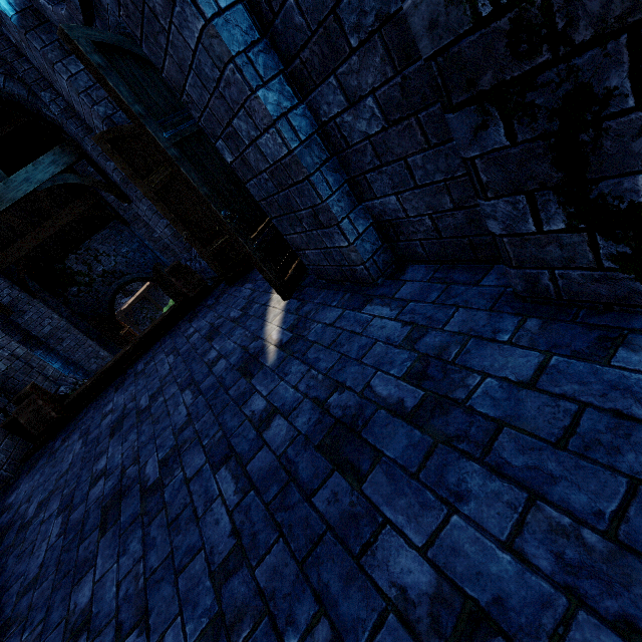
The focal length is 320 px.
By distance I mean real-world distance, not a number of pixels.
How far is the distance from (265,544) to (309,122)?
2.40 meters

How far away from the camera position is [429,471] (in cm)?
129

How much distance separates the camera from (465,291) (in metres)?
1.93

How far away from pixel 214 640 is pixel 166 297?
139 feet

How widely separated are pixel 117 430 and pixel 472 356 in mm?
3853

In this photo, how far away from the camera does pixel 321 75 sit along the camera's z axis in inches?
71.1

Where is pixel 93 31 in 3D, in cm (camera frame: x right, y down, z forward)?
(-171, -218, 242)

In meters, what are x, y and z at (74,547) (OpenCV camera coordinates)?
(-1.86, 1.70, 2.42)

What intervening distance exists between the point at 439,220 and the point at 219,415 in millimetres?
2163

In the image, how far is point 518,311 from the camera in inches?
63.1

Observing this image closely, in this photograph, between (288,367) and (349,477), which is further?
(288,367)

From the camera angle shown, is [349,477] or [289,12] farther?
[289,12]

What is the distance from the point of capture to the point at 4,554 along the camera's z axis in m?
3.05

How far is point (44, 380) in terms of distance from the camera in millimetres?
7570

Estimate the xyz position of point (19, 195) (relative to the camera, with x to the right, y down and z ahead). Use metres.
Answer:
(-6.67, -2.79, 7.11)

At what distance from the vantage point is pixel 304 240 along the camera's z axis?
2850 mm

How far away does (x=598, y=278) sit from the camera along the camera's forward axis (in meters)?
1.26

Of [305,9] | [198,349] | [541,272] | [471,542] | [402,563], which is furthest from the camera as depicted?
[198,349]

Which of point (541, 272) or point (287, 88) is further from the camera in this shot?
point (287, 88)

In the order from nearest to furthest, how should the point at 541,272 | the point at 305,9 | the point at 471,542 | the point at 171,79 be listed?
the point at 471,542 → the point at 541,272 → the point at 305,9 → the point at 171,79

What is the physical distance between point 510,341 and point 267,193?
6.94ft

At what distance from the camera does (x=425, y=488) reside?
125 centimetres

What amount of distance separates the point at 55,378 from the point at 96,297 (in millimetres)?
8492
